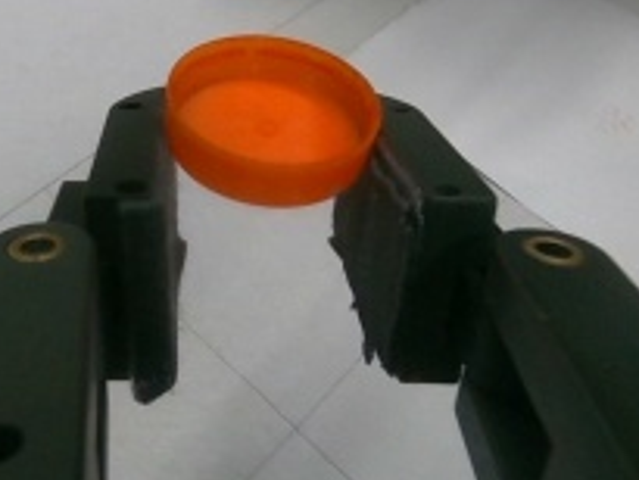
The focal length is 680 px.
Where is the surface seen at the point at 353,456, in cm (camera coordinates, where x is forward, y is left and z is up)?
(15.5, -0.7, -4.8)

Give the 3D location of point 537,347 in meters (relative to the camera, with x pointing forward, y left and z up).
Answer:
(0.073, -0.022, -0.011)

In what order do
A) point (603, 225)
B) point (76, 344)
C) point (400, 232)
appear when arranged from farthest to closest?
point (603, 225)
point (400, 232)
point (76, 344)

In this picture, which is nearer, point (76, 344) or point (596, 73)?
point (76, 344)

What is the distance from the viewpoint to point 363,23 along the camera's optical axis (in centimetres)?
23.4

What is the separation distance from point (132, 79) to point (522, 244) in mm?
154

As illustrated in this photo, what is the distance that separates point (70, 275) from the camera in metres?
0.070

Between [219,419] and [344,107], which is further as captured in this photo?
[219,419]

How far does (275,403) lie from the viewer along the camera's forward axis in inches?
6.24

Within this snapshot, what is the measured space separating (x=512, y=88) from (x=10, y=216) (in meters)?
0.160

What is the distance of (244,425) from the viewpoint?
15.4 centimetres

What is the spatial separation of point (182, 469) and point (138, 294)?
0.077 meters

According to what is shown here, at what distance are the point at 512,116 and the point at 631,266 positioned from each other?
0.185 ft

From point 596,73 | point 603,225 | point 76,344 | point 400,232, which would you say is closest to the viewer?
point 76,344

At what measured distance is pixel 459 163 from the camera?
9.7cm

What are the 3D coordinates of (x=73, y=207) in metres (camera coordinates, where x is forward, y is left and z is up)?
(0.089, 0.034, 0.004)

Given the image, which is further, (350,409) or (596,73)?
(596,73)

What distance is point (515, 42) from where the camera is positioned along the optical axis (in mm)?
241

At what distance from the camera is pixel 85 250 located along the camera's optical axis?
0.074 meters

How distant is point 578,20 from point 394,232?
0.634ft

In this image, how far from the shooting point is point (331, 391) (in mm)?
163

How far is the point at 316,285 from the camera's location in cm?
17.7
